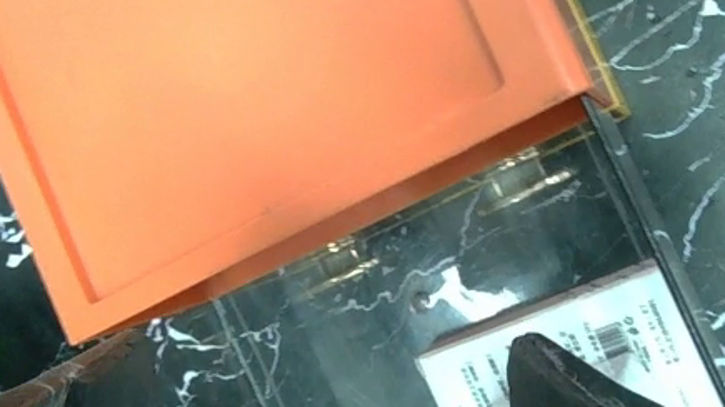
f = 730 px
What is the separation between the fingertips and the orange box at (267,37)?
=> ~8.0 centimetres
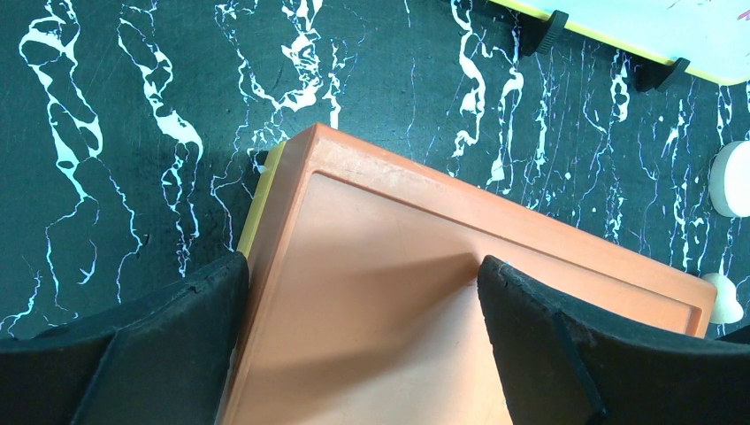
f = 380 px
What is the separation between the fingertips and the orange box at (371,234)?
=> ~1.9 centimetres
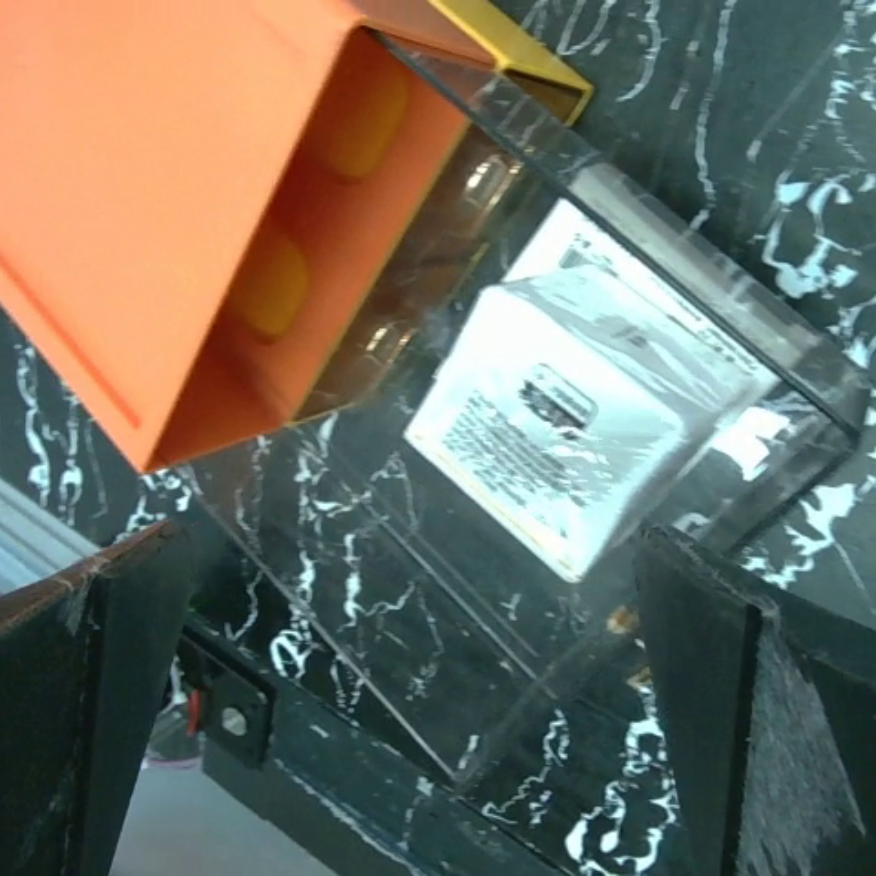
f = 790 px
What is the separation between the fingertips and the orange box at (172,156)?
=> ~14.5 centimetres
